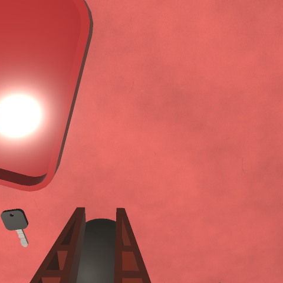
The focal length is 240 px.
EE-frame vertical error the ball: Down: 69 mm.
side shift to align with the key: Left: 98 mm.
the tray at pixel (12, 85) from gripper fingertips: 132 mm.
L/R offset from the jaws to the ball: Left: 8 mm.
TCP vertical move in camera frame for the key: Down.
